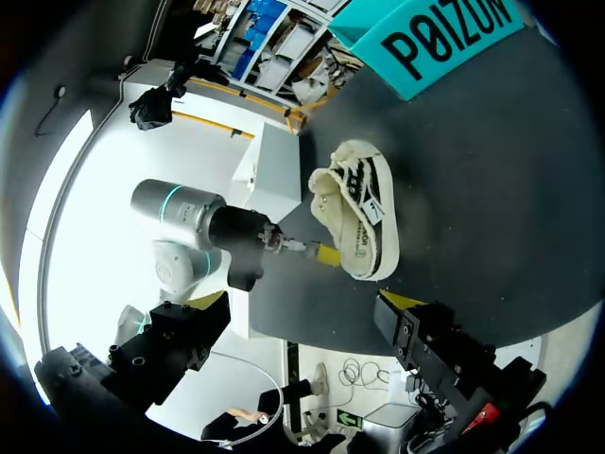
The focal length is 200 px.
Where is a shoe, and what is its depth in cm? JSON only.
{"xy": [354, 203], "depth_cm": 26.4}
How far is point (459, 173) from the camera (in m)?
0.204
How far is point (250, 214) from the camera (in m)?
0.269
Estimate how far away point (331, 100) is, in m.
0.541
